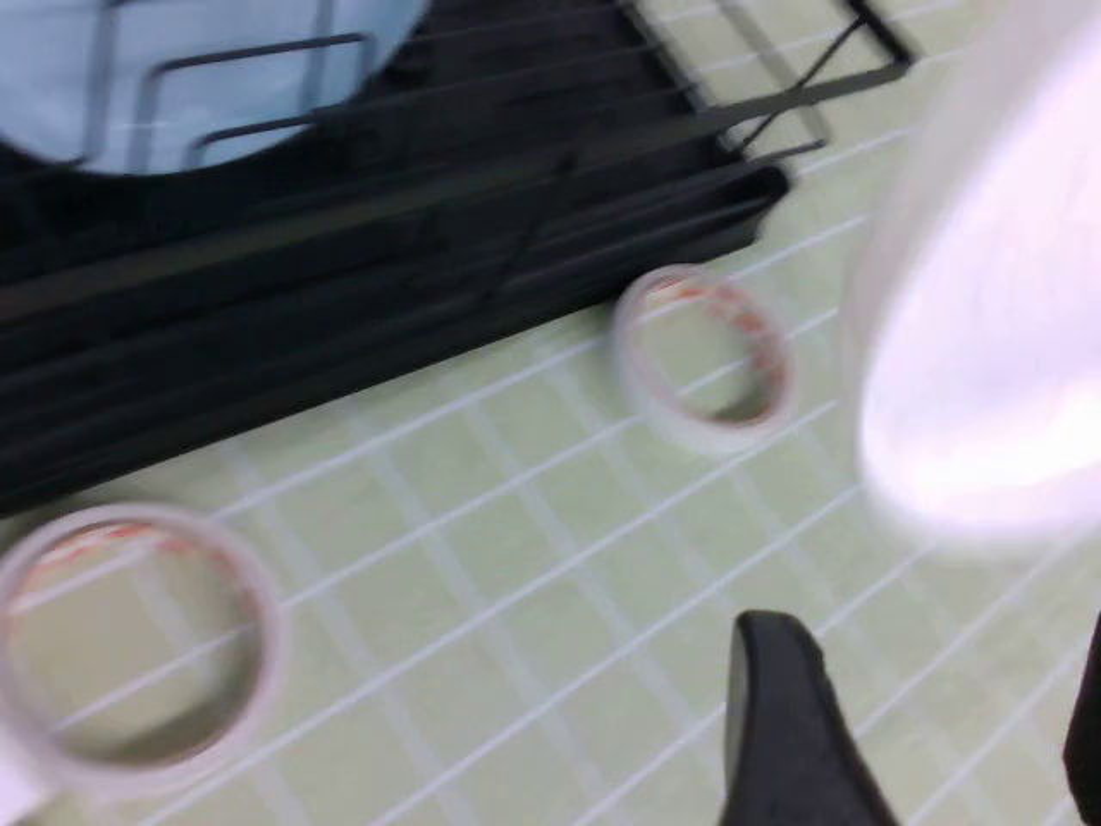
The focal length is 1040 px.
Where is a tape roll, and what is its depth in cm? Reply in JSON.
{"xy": [716, 437], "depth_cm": 46.0}
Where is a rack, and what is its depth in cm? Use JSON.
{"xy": [534, 159], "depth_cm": 34.0}
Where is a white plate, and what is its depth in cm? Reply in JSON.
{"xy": [47, 35], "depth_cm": 34.2}
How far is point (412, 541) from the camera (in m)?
0.399
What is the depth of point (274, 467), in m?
0.392
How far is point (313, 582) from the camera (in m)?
0.377
